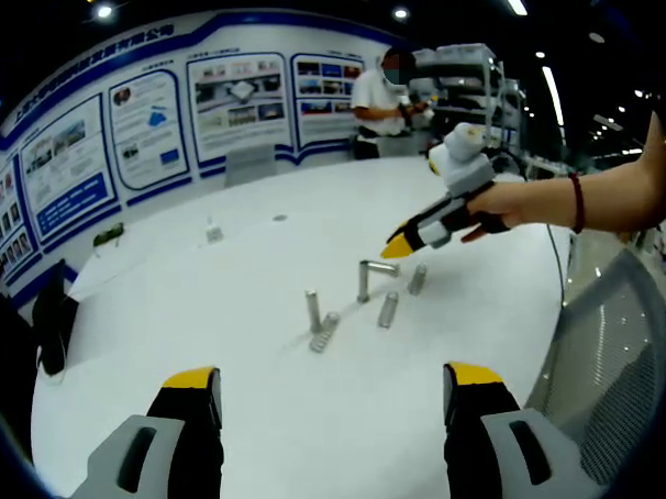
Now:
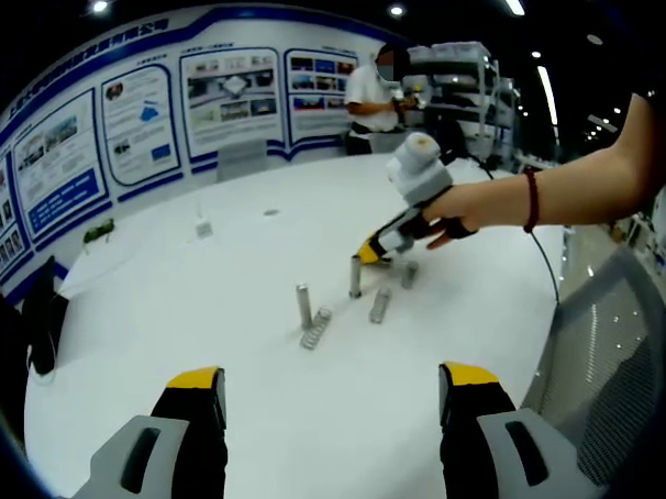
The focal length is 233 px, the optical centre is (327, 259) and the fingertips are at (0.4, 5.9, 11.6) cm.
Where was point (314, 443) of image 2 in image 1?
[320, 444]
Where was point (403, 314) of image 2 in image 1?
[411, 318]
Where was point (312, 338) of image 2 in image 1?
[321, 342]
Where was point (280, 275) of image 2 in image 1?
[288, 280]
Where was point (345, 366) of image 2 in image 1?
[353, 369]
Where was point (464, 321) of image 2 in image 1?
[470, 324]
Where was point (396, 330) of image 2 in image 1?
[403, 334]
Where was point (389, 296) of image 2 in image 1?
[397, 300]
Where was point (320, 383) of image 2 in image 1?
[328, 385]
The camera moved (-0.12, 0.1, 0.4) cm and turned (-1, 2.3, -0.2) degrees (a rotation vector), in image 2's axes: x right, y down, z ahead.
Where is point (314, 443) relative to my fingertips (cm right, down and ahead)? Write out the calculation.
In image 1: (320, 444)
Lens distortion: too large to triangulate
Estimated depth ≈ 14.5 cm
Right of the camera ≈ -1.0 cm
Down from the camera ≈ 14.9 cm
From the fingertips = (right, down, depth) - fingertips = (-1.0, 14.9, 14.5) - (0.4, 5.9, 11.6) = (-1.4, 9.0, 2.9) cm
Between the fingers? no
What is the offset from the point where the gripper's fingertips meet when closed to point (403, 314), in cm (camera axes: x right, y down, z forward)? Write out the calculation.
In image 1: (411, 318)
Lens distortion: small
Corrected for the turn = (411, 318) rotated by (1, -2.3, 0.2) degrees = (400, 313)
Parallax in x = 400 - 403 = -3 px, too small to triangulate
Estimated depth ≈ 26.2 cm
Right of the camera ≈ 9.1 cm
Down from the camera ≈ 6.6 cm
From the fingertips = (right, down, depth) - fingertips = (9.1, 6.6, 26.2) - (0.4, 5.9, 11.6) = (8.7, 0.7, 14.6) cm
Between the fingers? no
